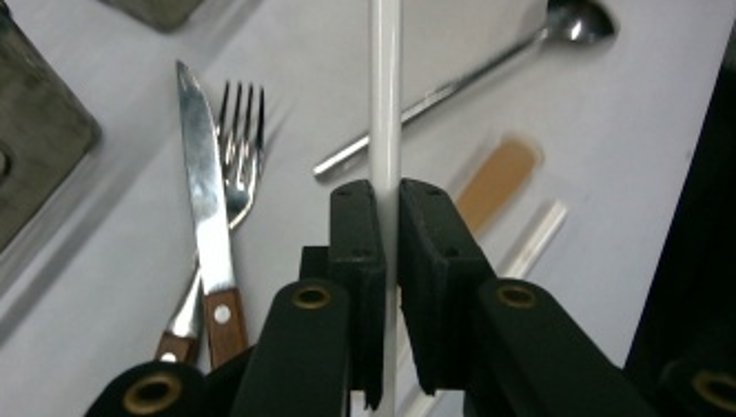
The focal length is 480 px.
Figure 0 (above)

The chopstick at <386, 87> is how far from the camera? The chopstick at <386, 87> sits about 8.7 centimeters away.
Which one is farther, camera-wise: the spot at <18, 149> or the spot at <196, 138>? That would be the spot at <196, 138>.
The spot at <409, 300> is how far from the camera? Depth: 8.6 centimeters.
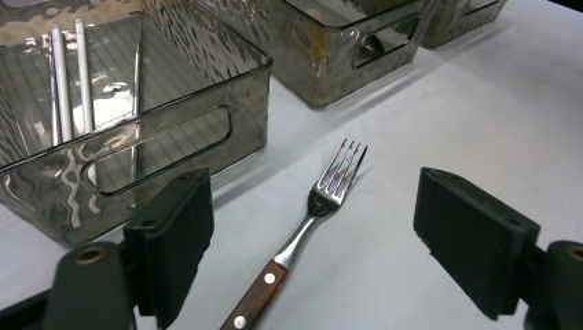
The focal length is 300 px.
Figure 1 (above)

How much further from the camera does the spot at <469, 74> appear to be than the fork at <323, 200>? The gap is 11.3 centimeters.
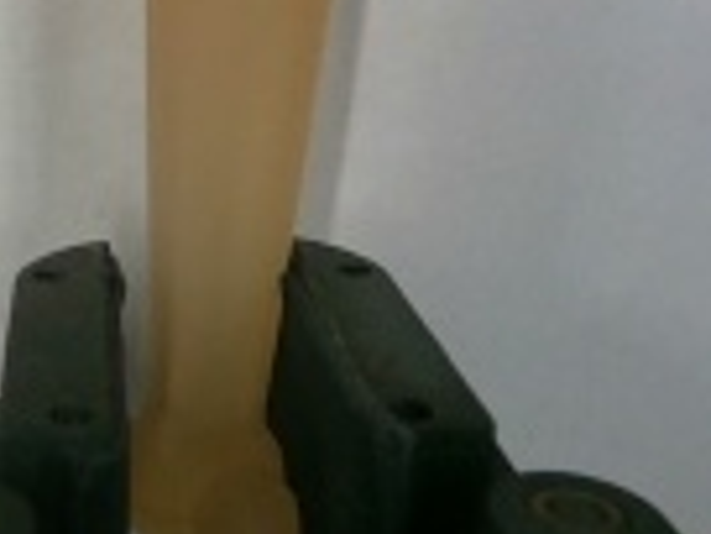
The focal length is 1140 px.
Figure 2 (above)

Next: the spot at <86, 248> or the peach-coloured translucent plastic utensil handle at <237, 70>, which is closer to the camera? The peach-coloured translucent plastic utensil handle at <237, 70> is in front.
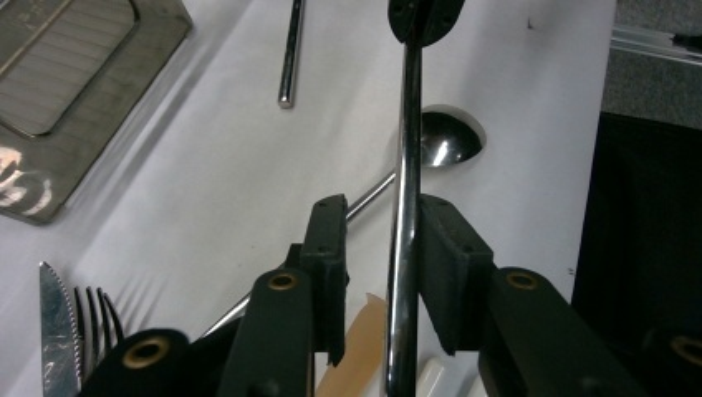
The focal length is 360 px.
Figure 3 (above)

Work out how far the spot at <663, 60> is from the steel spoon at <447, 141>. Looks like 128.3 centimeters.
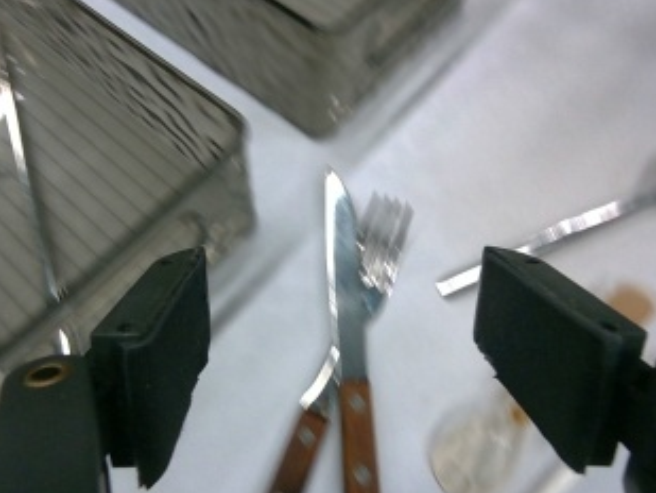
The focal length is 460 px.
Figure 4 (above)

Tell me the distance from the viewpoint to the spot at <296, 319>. 21.9 centimeters.
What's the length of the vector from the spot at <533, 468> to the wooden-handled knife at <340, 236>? Looks like 13.3 centimeters.
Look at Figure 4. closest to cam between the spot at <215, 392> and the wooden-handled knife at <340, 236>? That would be the spot at <215, 392>.
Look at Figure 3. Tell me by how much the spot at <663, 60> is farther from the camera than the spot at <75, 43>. Around 88.2 centimeters deeper.
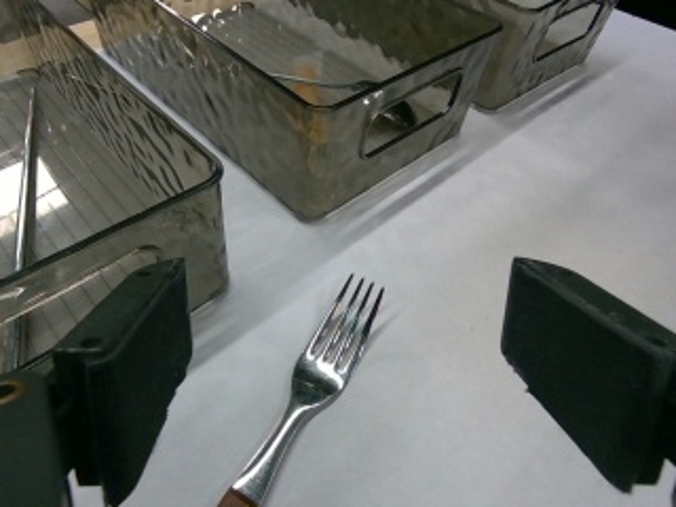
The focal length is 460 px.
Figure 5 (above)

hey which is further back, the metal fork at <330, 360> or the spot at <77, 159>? The spot at <77, 159> is the farther one.
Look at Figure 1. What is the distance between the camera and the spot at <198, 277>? I'd say 17.2 centimeters.
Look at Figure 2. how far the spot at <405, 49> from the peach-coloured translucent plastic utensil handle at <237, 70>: Close to 3.7 centimeters.
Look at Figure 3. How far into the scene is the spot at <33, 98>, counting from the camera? The depth is 15.4 centimeters.
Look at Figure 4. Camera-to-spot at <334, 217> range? Close to 24.1 centimeters.
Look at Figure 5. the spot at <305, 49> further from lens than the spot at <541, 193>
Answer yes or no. yes
